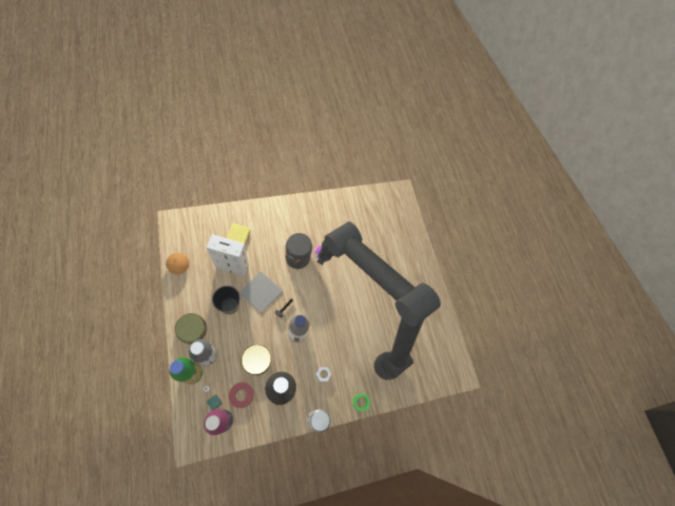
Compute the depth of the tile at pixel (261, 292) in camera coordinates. roughly 1.184 m
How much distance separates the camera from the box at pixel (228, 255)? roughly 1.065 m
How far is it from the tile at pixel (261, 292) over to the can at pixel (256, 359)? roughly 0.208 m
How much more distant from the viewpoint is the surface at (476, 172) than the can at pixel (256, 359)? roughly 1.592 m
